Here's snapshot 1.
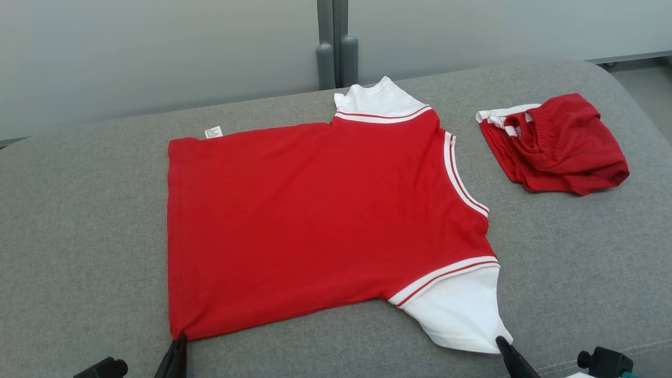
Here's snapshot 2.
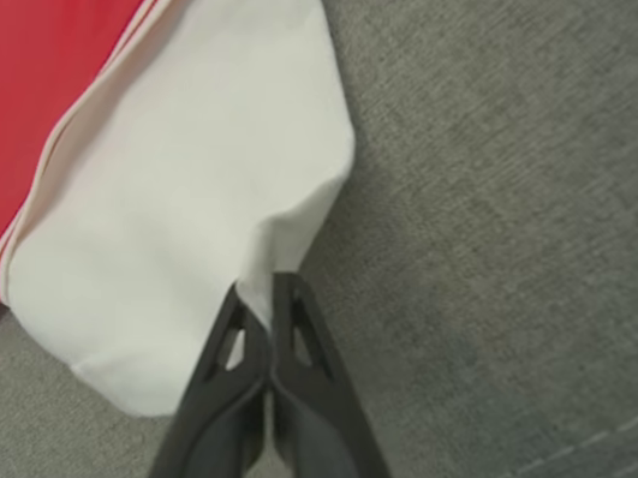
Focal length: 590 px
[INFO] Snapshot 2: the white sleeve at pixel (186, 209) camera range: 137 mm.
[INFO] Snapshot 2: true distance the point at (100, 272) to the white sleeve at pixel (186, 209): 35 mm.
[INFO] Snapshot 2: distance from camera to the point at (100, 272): 153 mm.
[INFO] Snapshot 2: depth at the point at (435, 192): 115 mm.
